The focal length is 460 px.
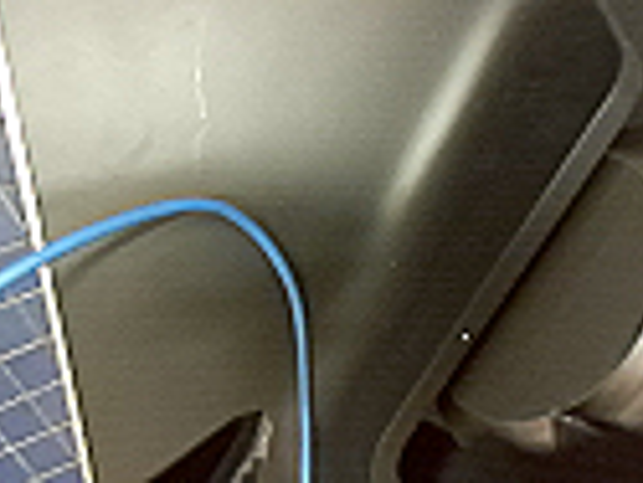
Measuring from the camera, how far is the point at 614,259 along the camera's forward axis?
129mm

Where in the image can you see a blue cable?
(280,269)

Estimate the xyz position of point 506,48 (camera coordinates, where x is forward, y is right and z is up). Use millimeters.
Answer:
(170, 68, 71)

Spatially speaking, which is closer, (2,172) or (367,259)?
(367,259)

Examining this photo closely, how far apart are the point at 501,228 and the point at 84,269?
0.142m

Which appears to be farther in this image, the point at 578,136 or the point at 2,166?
the point at 2,166

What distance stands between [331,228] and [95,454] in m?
0.127

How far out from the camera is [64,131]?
149mm

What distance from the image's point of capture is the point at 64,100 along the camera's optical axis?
148 millimetres

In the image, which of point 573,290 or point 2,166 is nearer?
point 573,290

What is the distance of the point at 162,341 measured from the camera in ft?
0.560

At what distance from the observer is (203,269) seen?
6.60 inches

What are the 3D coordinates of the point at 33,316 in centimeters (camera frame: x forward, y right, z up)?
(49.1, -30.6, -8.0)

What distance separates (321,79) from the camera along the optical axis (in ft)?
0.542

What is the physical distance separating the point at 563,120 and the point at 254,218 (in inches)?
4.28

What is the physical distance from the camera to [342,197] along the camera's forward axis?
0.570 ft

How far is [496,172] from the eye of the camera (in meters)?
0.160

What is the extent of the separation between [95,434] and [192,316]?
61 mm
